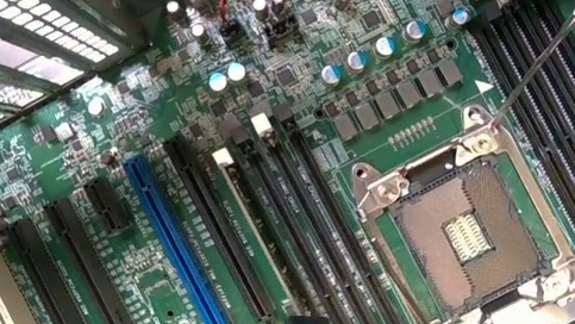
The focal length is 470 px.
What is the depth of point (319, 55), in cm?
21.4
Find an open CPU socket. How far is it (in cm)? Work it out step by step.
Pixel: (475, 236)
Edges: (393, 282), (547, 200)
Apparent size = sqrt((547 - 393)^2 + (282 - 200)^2) = 174 px
True size: about 7.8 cm
Depth = focal length * true size / apparent size = 470 * 7.8 / 174 = 21.1 cm
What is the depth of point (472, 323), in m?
0.21
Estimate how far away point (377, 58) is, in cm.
21.2
